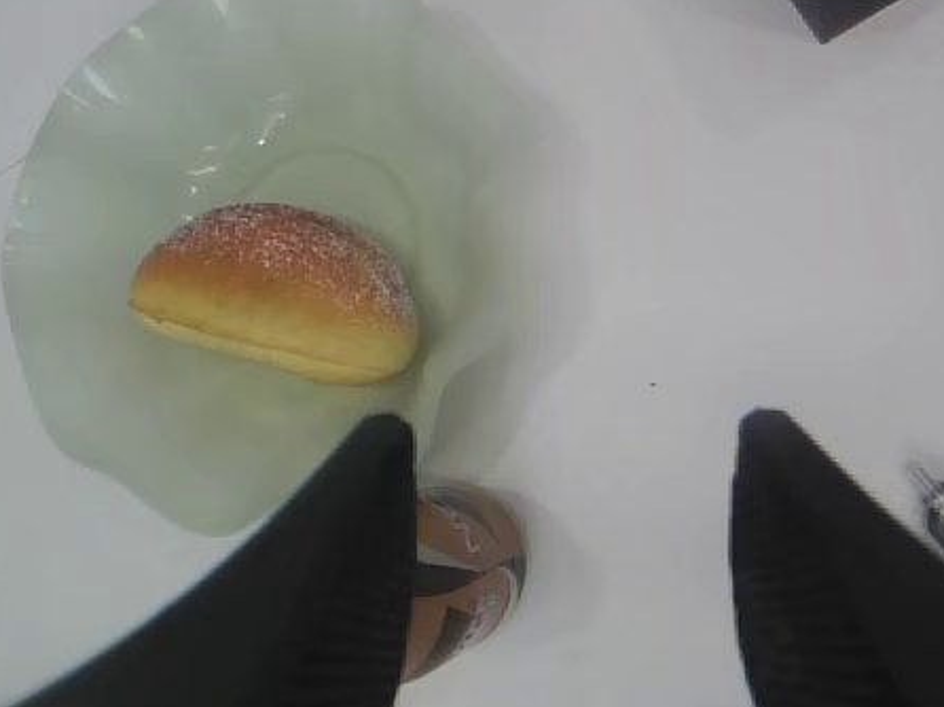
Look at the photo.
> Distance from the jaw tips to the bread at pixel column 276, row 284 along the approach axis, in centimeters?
Approx. 24.1 cm.
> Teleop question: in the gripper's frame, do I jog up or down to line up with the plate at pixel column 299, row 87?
Down.
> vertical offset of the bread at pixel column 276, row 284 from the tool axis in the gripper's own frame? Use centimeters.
Down 8.7 cm.
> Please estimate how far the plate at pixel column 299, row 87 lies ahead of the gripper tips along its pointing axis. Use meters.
Approx. 0.333 m.
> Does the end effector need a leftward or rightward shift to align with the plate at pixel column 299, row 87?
Left.
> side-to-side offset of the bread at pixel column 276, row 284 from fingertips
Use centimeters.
Left 10.4 cm.
